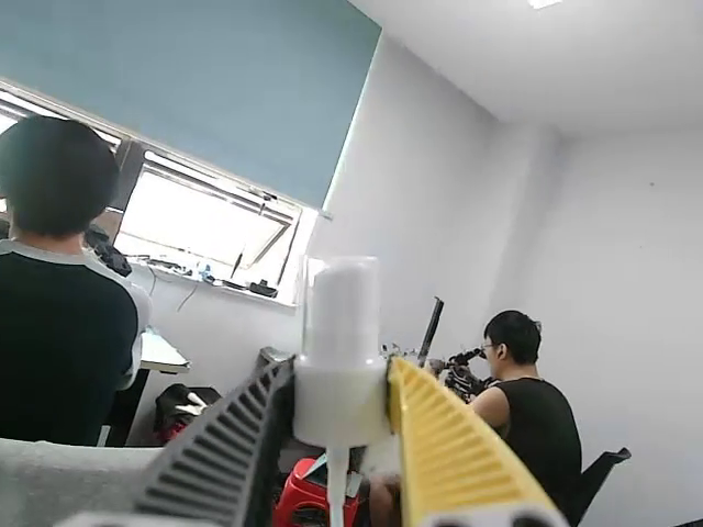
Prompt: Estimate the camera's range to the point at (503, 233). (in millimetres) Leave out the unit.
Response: 3026

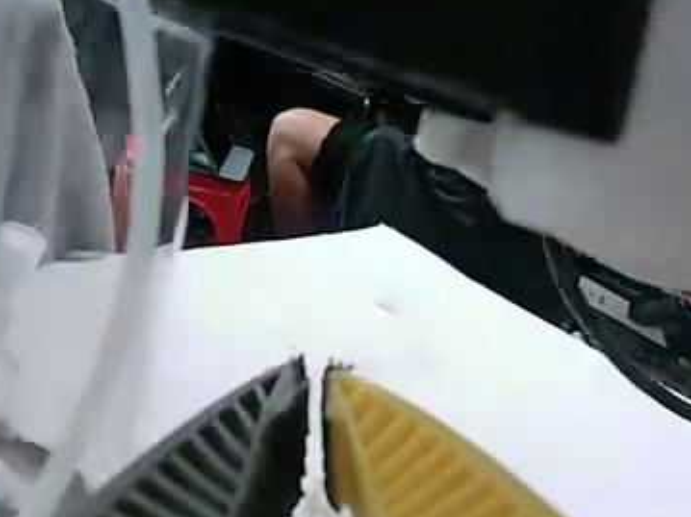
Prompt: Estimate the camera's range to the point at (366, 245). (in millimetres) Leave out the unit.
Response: 810

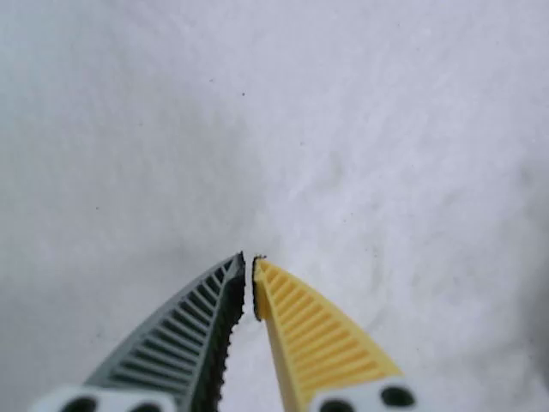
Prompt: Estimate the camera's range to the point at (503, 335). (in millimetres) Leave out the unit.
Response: 156

